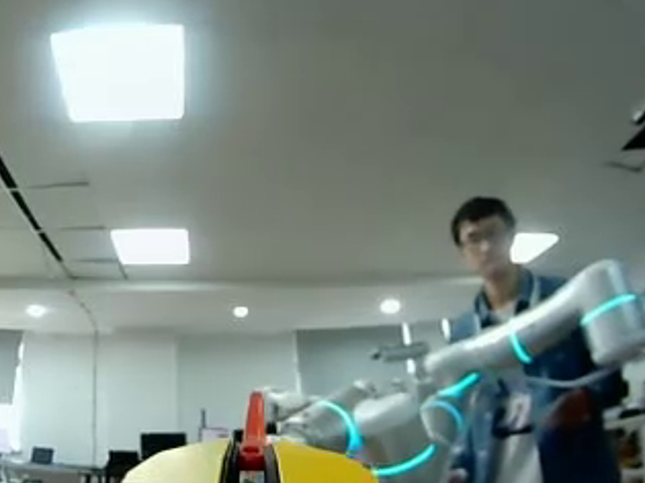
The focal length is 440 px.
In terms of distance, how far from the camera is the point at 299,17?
165.2 centimetres

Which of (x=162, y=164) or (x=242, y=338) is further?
(x=242, y=338)

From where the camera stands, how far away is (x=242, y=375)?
529.0cm

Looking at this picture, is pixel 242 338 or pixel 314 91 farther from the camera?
pixel 242 338

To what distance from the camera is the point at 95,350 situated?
4.903 m

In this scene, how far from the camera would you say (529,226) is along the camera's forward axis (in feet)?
13.013

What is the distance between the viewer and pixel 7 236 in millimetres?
2720

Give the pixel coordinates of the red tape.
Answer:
[252,422]

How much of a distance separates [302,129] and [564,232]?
3373 mm

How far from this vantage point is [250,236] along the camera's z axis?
340.3 centimetres

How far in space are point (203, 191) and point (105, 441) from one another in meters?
3.759

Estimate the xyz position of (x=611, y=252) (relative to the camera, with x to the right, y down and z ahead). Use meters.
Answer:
(4.109, 0.116, 5.144)

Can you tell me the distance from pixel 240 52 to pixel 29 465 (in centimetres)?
485.8

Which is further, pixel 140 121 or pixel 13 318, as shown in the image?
pixel 13 318

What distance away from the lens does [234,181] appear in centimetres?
269.0

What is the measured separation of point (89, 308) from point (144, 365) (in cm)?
130.4

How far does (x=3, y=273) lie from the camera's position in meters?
3.272

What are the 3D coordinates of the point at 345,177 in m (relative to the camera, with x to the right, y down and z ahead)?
(0.153, -0.423, 2.838)
